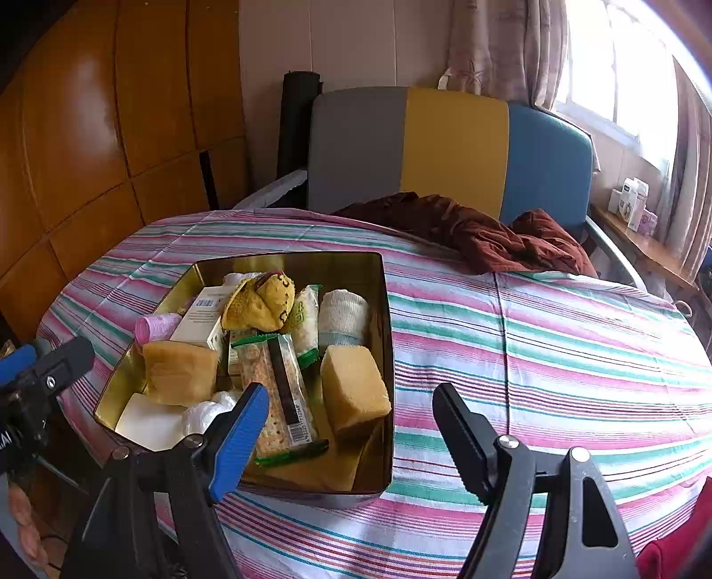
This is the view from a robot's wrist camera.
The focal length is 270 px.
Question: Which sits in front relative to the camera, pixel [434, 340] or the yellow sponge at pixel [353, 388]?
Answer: the yellow sponge at pixel [353, 388]

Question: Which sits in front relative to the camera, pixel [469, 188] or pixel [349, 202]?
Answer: pixel [469, 188]

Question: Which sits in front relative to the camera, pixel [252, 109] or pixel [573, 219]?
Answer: pixel [573, 219]

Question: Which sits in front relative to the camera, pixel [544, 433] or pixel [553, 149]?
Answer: pixel [544, 433]

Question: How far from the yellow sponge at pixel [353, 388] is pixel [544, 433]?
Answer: 20 centimeters

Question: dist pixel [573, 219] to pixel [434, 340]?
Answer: 94 centimeters

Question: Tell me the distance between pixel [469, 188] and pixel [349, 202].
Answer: 46 centimeters

